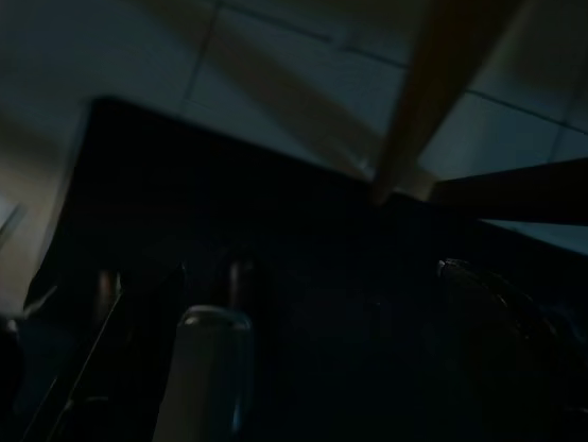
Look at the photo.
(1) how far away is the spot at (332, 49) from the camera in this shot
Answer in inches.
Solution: Approx. 26.1 in.
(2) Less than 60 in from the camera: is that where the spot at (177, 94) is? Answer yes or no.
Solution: Yes.
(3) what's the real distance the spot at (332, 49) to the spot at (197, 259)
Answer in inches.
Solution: Approx. 15.3 in.
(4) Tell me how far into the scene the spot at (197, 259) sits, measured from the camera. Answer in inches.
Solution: Approx. 26.4 in.
